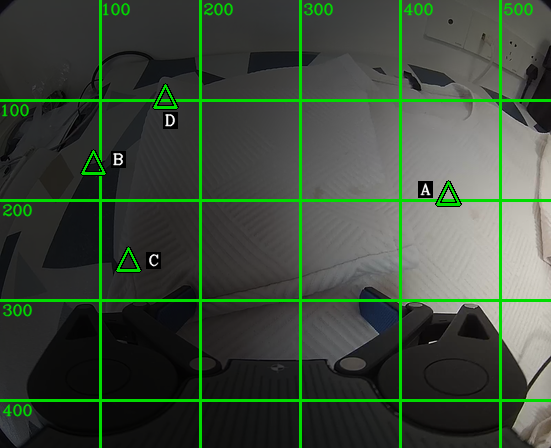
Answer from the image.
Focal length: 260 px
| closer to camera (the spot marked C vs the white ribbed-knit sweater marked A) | The spot marked C |
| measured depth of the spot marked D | 228 millimeters |
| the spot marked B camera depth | 247 millimeters |
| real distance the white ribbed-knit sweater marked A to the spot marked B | 384 millimeters |
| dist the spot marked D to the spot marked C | 179 millimeters |
